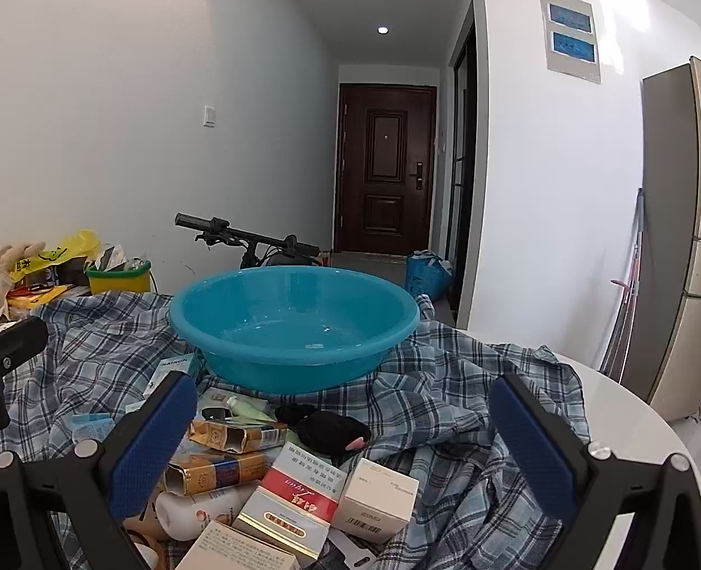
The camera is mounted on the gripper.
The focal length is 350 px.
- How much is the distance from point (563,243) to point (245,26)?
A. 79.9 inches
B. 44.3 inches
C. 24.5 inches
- A
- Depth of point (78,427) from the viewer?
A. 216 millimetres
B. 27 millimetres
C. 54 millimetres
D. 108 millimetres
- A
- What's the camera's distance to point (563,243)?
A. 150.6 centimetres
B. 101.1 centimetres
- A
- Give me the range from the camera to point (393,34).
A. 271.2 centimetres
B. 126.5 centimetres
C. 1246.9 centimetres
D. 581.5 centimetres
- A
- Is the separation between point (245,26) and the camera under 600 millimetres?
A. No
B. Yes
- A
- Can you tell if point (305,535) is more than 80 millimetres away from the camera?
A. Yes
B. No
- A
